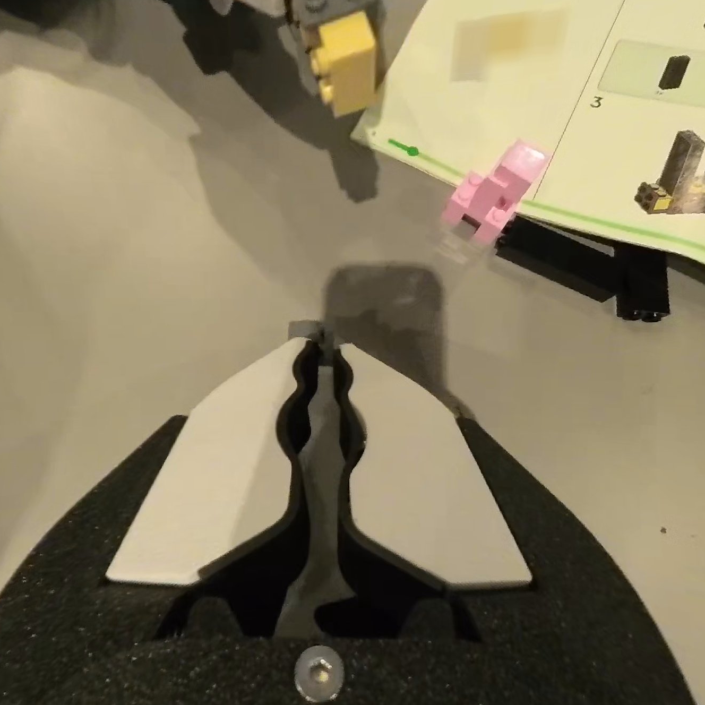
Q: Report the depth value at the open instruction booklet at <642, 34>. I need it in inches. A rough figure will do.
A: 9
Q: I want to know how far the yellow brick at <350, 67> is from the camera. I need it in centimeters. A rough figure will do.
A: 9
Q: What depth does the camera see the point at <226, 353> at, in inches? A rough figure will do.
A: 7
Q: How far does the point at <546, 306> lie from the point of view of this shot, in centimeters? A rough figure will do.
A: 19
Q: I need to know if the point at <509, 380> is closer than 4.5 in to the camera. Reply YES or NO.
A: NO
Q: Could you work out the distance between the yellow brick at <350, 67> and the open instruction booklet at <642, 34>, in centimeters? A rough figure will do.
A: 20
